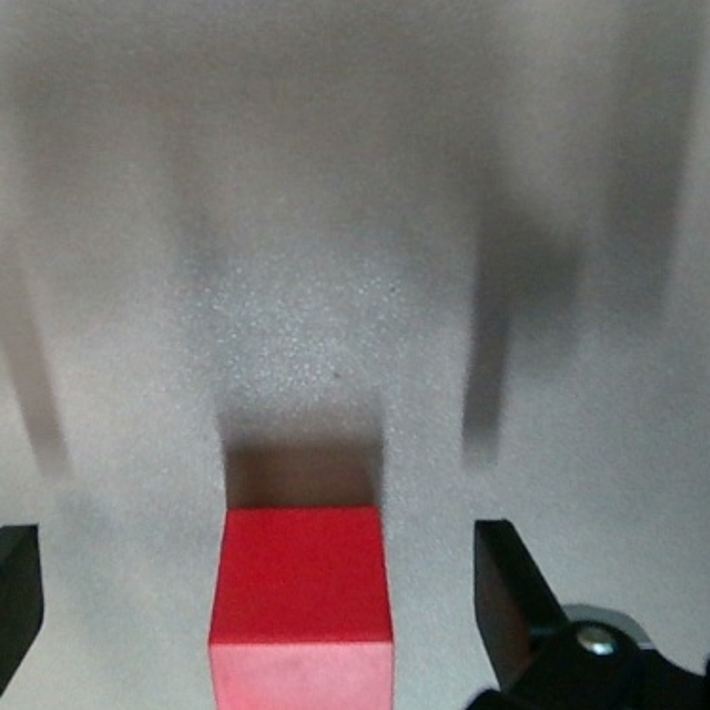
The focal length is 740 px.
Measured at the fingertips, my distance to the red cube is 1.2 inches.
